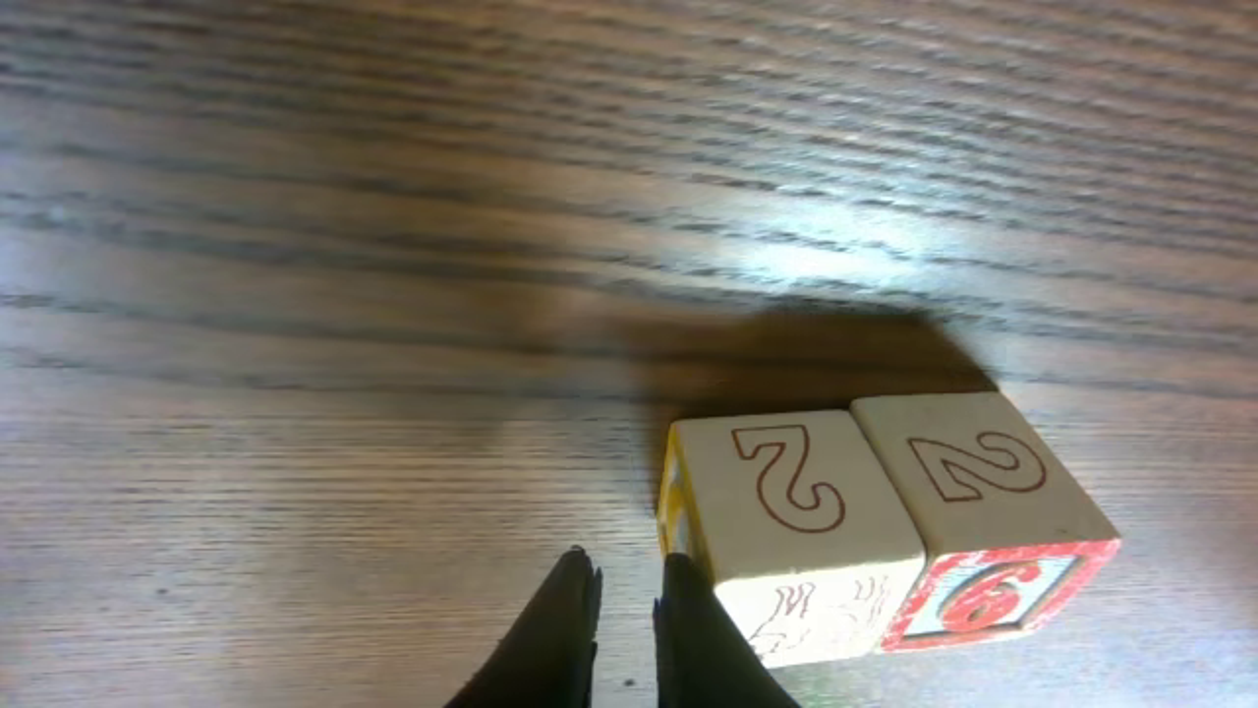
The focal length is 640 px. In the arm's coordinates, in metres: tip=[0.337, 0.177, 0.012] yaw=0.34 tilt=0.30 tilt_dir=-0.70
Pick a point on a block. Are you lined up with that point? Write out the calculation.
Block: at (1019, 537)
Going straight down, the gripper lands at: (604, 473)
Offset right in the image ≈ 0.053 m
Offset up in the image ≈ 0.013 m (measured parallel to the ground, though from here the point appears below the landing spot)
Image right, in the arm's axes = (cos(yaw), sin(yaw)) = (cos(0.34), sin(0.34)) = (0.943, 0.333)
Image up, in the arm's axes = (-sin(yaw), cos(yaw)) = (-0.333, 0.943)
Move = offset right × image right + offset up × image up = 0.053 × (0.943, 0.333) + 0.013 × (-0.333, 0.943) = (0.046, 0.030) m
Target = tip + move = (0.337, 0.177) + (0.046, 0.030) = (0.383, 0.207) m
Length of the move = √(0.046² + 0.030²) = 0.055 m
Lined up (within 0.02 m)? 0.055 ≥ 0.02, so no
